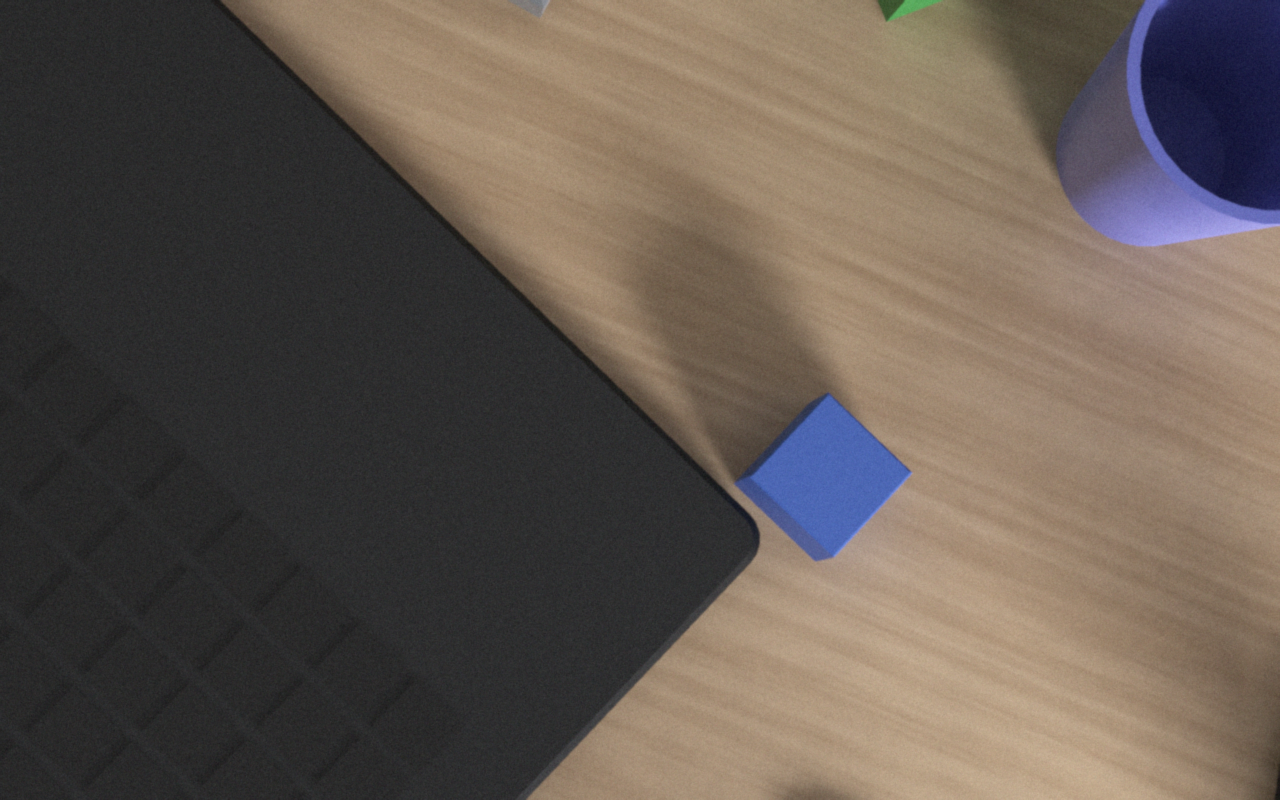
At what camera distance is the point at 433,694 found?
0.72m

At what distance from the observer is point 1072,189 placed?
2.478 feet

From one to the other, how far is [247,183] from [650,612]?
14.2 centimetres

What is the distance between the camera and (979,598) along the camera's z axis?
75.5cm

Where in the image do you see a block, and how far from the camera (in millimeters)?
(823,478), 725 millimeters

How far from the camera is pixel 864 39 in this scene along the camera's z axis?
0.76m

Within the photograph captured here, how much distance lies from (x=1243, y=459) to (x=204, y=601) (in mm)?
261

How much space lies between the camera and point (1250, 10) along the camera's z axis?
0.71 m

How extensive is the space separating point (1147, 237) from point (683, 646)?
0.497 ft

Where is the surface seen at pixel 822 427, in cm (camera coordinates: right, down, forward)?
(4.4, 0.7, 72.6)

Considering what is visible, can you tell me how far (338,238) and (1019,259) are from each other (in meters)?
0.17

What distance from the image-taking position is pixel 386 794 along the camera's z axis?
720 millimetres

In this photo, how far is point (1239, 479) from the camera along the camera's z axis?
30.10 inches

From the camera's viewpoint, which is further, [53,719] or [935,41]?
[935,41]

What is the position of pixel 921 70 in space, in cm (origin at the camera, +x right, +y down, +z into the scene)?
(7.1, -8.3, 76.5)

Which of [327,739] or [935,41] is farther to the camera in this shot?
[935,41]

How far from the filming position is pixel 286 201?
731 millimetres
